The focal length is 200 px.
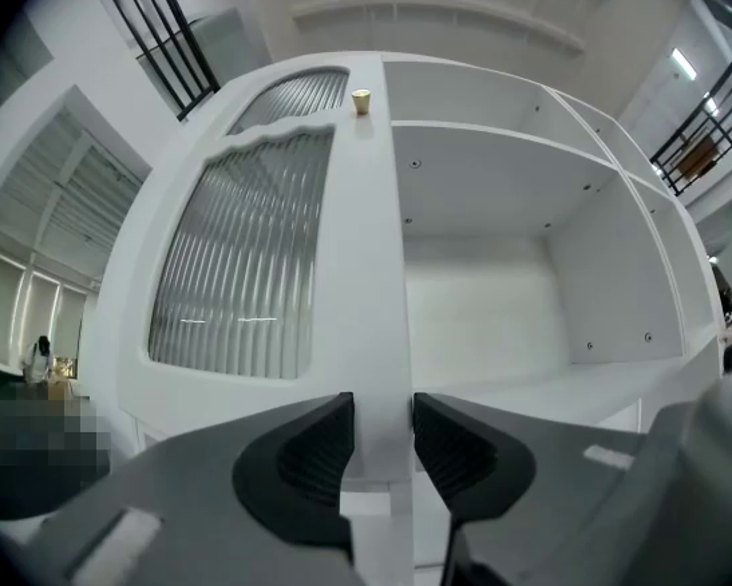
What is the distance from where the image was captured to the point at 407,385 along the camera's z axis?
0.099 meters

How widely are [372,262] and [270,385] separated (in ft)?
0.314

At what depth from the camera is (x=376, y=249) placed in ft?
0.397

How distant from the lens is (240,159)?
206 millimetres

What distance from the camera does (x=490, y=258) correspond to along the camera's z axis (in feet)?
1.227

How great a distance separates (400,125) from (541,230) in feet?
1.260

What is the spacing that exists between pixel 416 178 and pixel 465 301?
0.235m

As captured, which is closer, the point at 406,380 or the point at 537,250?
the point at 406,380

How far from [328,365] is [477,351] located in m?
0.319

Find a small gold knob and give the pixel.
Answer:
(360, 101)

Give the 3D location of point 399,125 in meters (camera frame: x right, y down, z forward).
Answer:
(0.034, -0.190, 0.189)

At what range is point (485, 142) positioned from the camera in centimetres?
19.3

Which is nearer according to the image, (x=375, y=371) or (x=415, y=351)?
(x=375, y=371)

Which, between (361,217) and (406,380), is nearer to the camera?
(406,380)

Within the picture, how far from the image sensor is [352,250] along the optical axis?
0.123 m

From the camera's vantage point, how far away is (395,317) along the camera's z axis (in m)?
0.109

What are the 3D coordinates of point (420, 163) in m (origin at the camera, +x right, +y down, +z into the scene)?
(0.070, -0.172, 0.237)

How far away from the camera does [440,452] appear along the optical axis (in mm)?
64
